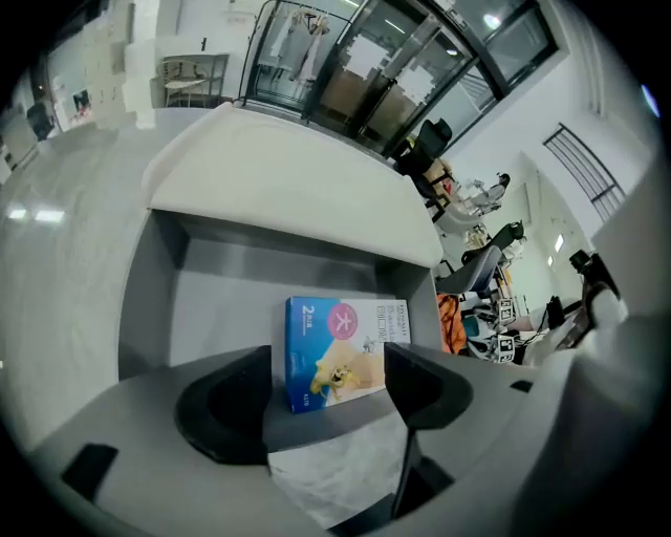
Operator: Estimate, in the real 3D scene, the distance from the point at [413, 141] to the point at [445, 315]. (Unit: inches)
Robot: 120.4 in
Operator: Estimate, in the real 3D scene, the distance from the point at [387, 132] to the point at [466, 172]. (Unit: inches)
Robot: 74.3 in
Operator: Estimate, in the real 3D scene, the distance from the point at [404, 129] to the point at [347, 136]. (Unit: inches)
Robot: 38.6 in
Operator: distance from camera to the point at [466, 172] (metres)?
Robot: 2.394 m
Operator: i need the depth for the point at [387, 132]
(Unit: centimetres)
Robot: 210.7 cm
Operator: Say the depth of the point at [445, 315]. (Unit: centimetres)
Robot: 64.7 cm
